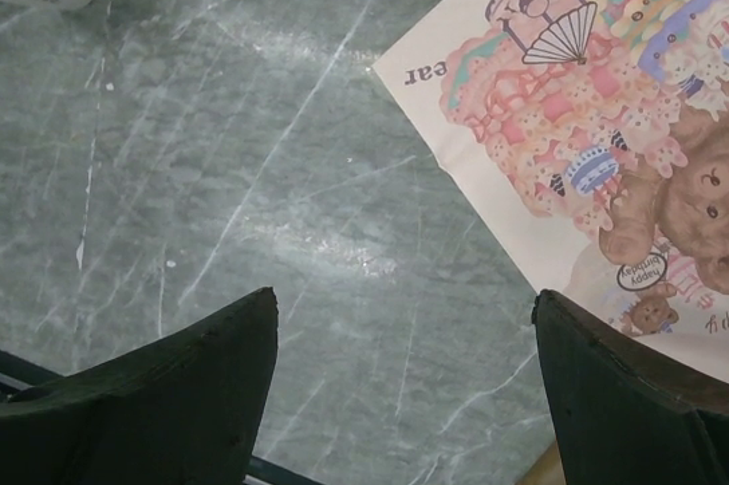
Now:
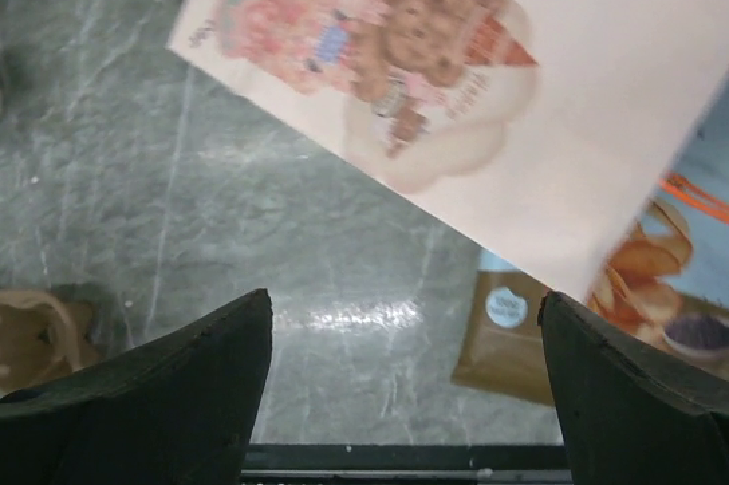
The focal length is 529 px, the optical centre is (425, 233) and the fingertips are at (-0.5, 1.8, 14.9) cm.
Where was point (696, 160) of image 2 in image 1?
out of view
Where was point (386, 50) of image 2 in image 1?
[662, 211]
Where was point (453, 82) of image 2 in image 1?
out of view
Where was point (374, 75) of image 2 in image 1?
[631, 233]
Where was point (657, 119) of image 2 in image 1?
out of view
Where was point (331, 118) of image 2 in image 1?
[555, 256]
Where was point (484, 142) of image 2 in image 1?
out of view
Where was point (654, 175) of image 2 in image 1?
out of view
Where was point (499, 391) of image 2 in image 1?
out of view
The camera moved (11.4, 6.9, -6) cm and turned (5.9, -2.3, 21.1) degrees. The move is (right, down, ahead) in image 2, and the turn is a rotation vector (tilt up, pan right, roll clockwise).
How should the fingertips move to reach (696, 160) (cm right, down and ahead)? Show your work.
In image 1: out of view, so can't triangulate
Depth by eye ~ 33.4 cm
Right of the camera ~ 17.3 cm
Down from the camera ~ -4.7 cm
Offset = (right, down, depth) - fingertips = (17.3, -4.7, 33.4) - (-0.5, 1.8, 14.9) = (17.8, -6.5, 18.5) cm
Between the fingers? no
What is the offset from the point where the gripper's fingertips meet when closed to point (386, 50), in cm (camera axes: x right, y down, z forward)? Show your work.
In image 1: (662, 211)
Lens distortion: small
Corrected for the turn = (662, 211) rotated by (-5.9, 2.3, -21.1) degrees = (671, 176)
Parallax in x = 671 - 386 = 285 px
Pixels from centre = 671 - 425 = 246 px
Depth = (focal length * move right - pixels from centre * move ahead) / parallax = (529 * 11.4 - 246 * (-6)) / 285 = (6030.6 - (-1476)) / 285 = 7506.6 / 285 = 26.3 cm
Right of the camera = (x - centre x) * depth / focal length = (386 - 425) * 26.3 / 529 = -1.9 cm
Down from the camera = (y - centre y) * depth / focal length = (50 - 233) * 26.3 / 529 = -9.1 cm
Offset = (right, down, depth) - fingertips = (-1.9, -9.1, 26.3) - (-0.5, 1.8, 14.9) = (-1.4, -10.9, 11.4) cm
Between the fingers? no
